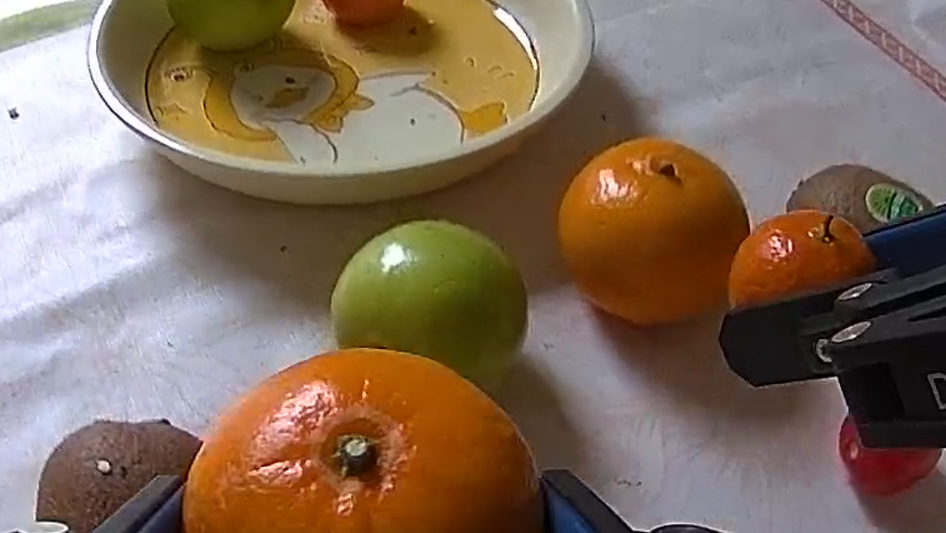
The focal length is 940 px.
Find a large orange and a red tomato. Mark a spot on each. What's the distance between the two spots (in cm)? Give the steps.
Large orange: pixel (361, 507), depth ≈ 12.4 cm
Red tomato: pixel (881, 473), depth ≈ 24.0 cm
Difference across the image ≈ 15.4 cm
Depth difference = 24.0 - 12.4 = 11.6 cm
Straight-line distance = √(difference across the image² + depth difference²) = √(15.4² + 11.6²) = 19.3 cm
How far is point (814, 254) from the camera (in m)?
0.189
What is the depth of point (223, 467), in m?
0.133
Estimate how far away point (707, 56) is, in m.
0.399
